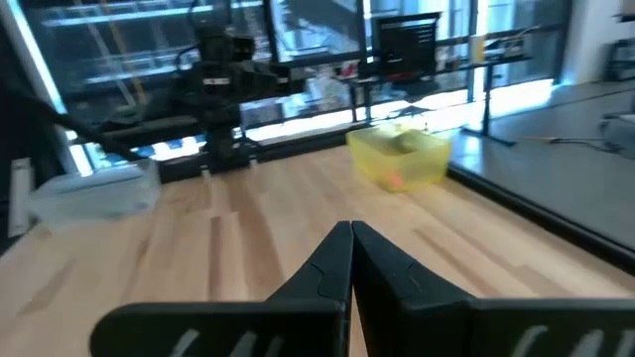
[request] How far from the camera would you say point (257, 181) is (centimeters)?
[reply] 66.1 cm.
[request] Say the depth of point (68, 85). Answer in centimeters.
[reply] 298.1 cm.
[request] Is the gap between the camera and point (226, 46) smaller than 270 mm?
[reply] No.
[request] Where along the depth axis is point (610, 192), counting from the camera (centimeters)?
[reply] 209.2 cm.
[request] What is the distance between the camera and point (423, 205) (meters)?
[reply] 0.492 m.
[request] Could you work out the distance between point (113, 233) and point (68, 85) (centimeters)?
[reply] 333.8 cm.
